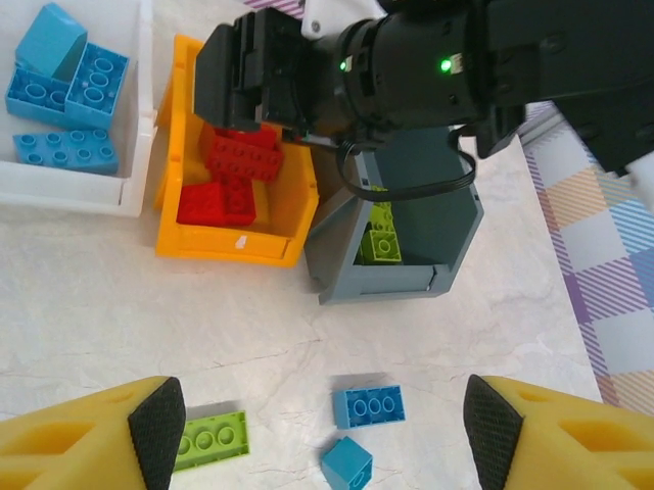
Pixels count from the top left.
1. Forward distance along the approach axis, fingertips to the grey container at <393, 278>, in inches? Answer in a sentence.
To be level with the grey container at <393, 278>, the gripper must still advance 10.2 in.
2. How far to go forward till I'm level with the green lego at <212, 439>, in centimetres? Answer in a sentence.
The fingertips would draw level with the green lego at <212, 439> after a forward move of 13.1 cm.
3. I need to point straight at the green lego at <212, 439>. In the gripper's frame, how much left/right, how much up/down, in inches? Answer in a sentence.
To center the green lego at <212, 439> on the tool axis, the gripper moves 3.1 in left and 7.1 in down.
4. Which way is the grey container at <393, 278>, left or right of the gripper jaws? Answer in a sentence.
With respect to the fingers, the grey container at <393, 278> is located on the right.
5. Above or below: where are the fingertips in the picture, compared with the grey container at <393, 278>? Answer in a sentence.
In the picture, the fingertips are below the grey container at <393, 278>.
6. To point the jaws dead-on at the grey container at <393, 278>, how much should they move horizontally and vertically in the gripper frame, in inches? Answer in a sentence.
In the gripper frame, pointing the fingers straight at the grey container at <393, 278> calls for a shift of 2.7 in right and 4.8 in down.
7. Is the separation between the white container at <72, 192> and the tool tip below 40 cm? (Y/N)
Y.
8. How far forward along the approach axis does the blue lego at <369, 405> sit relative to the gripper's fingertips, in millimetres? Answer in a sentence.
Along the gripper's pointing direction, the blue lego at <369, 405> lies ahead of the fingertips by 187 mm.
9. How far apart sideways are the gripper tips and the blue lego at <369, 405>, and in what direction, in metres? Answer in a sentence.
Taken left-right from the claw, the blue lego at <369, 405> is located 0.042 m right.
